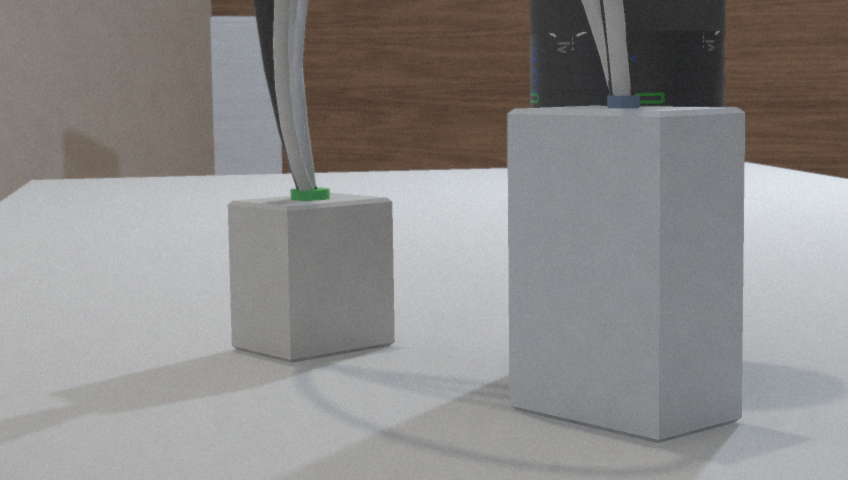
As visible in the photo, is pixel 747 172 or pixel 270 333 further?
pixel 747 172

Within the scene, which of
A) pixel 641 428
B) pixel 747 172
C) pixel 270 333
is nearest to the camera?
pixel 641 428

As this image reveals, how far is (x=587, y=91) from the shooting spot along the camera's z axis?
640mm

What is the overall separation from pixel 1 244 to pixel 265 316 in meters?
0.571

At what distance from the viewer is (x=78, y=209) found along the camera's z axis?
5.023ft

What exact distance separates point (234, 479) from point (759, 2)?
3.356m

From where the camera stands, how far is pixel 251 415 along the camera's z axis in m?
0.609

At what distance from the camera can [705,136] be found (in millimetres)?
556

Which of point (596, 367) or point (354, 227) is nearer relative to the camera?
point (596, 367)

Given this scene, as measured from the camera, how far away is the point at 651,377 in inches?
21.74

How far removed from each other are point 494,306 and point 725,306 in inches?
12.33

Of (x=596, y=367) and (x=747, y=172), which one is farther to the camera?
(x=747, y=172)

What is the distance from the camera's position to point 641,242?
55.0 cm

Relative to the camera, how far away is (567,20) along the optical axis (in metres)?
0.643

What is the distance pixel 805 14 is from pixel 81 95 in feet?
5.875

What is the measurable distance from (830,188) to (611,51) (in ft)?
3.764

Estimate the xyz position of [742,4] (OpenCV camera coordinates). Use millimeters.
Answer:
(793, -586, 3692)

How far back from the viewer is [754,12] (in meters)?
3.684

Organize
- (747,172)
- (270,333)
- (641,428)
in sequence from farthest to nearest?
(747,172) > (270,333) > (641,428)

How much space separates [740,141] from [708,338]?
77mm

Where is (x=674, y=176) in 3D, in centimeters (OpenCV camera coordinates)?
(9.2, -2.3, 54.6)

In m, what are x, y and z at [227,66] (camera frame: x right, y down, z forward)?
(-0.399, -0.352, 3.007)

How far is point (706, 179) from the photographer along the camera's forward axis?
0.559 metres
